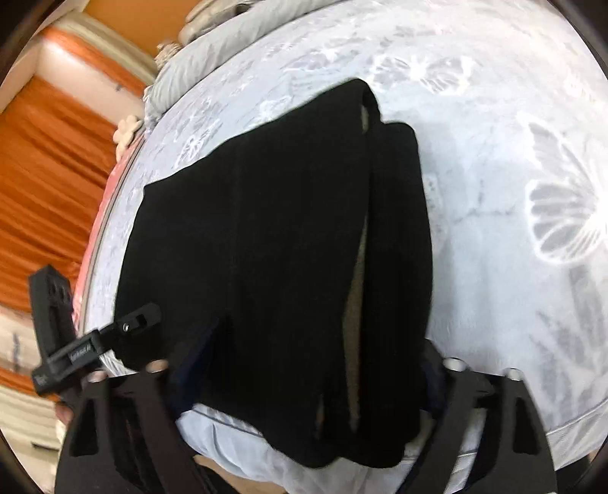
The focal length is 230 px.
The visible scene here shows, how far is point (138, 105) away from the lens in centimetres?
143.5

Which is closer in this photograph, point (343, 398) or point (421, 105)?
point (343, 398)

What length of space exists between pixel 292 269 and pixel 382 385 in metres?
0.070

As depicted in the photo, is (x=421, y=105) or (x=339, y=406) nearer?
(x=339, y=406)

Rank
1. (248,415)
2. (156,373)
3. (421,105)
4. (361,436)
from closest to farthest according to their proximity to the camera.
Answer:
(156,373), (361,436), (248,415), (421,105)

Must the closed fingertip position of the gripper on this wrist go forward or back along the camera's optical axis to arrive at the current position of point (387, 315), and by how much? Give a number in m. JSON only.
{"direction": "back", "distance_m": 0.032}

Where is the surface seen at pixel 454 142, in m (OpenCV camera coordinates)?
(0.099, -0.076, 0.120)

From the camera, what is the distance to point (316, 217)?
0.118 metres

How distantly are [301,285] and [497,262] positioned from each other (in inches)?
4.00

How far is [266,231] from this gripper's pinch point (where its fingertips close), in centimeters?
5.6

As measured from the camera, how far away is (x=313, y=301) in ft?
0.344

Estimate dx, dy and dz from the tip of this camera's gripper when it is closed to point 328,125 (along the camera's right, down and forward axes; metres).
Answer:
(0.014, -0.118, 0.002)

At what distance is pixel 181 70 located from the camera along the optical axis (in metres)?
0.741

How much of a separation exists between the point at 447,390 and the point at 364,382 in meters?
0.040

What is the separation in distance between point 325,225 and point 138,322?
17.4cm

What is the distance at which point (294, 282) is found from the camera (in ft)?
0.371

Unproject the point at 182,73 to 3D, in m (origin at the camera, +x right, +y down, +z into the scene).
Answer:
(-0.577, -0.862, 0.746)

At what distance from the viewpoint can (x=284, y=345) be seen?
105 millimetres

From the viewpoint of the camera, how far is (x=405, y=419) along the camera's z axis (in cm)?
7.9

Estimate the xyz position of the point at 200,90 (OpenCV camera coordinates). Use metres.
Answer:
(-0.376, -0.597, 0.631)

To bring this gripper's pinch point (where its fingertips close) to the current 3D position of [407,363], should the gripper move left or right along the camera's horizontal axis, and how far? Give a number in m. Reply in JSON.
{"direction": "right", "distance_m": 0.042}

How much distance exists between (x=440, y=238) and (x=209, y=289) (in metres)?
0.152

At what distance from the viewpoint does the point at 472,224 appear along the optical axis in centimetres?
10.2

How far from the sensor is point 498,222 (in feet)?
0.308

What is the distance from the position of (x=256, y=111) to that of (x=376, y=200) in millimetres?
255

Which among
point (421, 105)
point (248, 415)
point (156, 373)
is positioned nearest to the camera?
point (156, 373)

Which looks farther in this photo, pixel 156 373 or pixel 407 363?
pixel 407 363
